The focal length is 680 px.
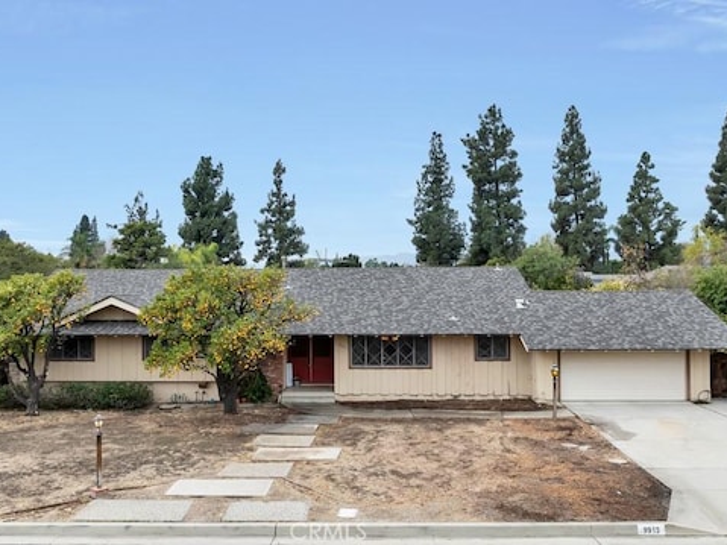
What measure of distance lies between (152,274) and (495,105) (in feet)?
129

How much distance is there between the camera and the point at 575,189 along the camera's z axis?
185 ft

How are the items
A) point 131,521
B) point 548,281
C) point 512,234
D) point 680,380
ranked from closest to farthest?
point 131,521 → point 680,380 → point 548,281 → point 512,234

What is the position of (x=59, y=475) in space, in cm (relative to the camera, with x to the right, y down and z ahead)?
(-549, 368, 1206)

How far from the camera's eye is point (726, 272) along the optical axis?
3030 cm

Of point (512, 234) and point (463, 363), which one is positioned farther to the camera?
point (512, 234)

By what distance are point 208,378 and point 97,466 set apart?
9712 millimetres

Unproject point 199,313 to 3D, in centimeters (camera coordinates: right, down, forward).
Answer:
(-415, 104, 1705)

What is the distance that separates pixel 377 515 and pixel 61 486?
552 centimetres

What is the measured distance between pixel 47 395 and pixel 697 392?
19.1m

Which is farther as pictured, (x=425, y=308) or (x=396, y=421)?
(x=425, y=308)

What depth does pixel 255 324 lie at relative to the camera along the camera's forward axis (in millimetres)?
17165

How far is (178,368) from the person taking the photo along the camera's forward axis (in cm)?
1707

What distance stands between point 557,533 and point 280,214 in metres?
48.7

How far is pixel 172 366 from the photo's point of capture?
16.8m

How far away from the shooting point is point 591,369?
20697 millimetres

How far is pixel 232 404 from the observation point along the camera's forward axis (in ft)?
60.4

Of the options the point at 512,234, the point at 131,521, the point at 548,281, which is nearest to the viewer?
the point at 131,521

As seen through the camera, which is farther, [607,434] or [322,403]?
[322,403]

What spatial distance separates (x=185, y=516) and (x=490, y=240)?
152 feet

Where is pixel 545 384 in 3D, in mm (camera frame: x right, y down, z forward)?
(5408, 3344, 20580)

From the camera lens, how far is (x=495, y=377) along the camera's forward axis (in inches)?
835

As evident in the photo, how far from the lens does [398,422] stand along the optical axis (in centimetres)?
1754
